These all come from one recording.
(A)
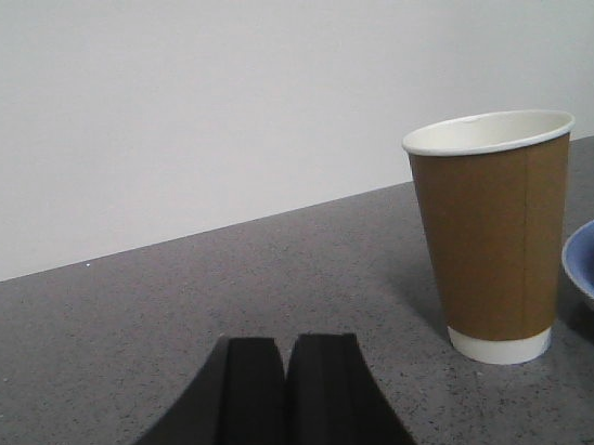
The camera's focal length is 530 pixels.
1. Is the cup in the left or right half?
right
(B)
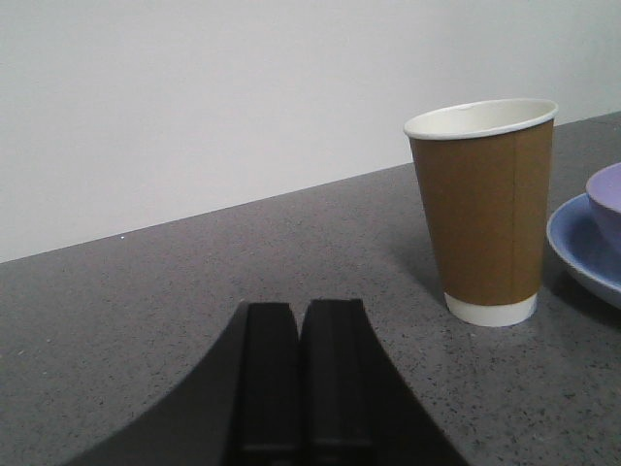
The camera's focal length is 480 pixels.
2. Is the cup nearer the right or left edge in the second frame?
right
